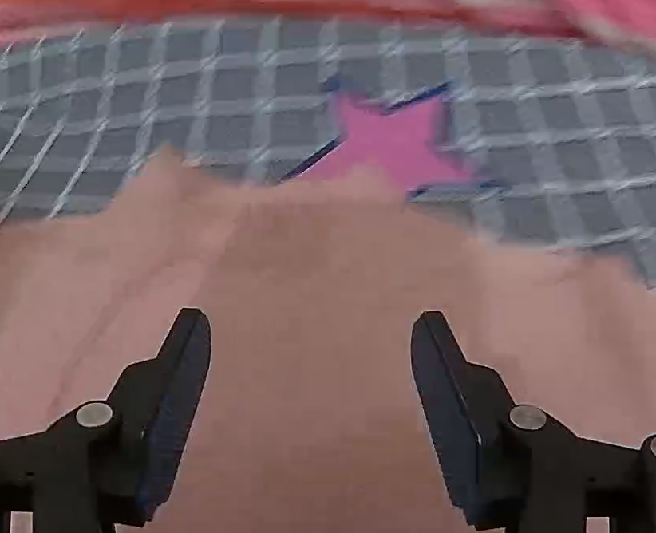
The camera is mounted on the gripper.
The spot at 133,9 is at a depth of 0.382 meters.
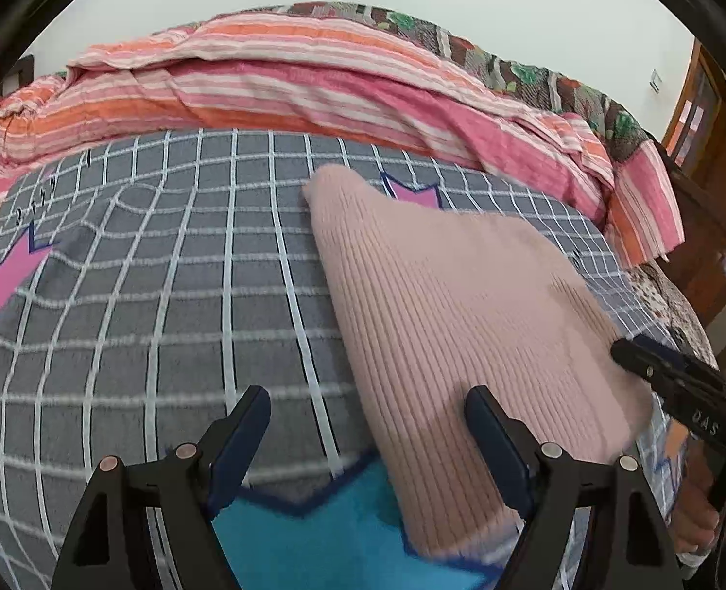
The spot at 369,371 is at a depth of 0.129 meters.
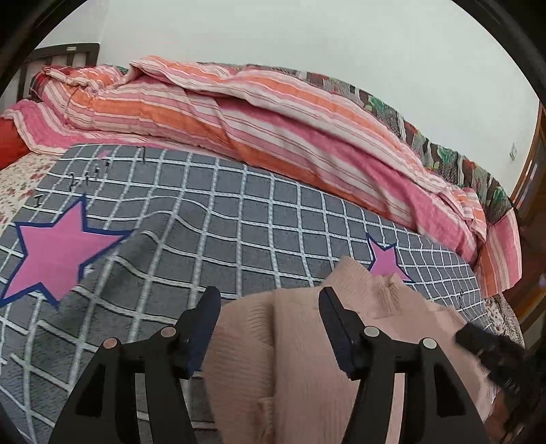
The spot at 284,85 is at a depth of 0.323 meters.
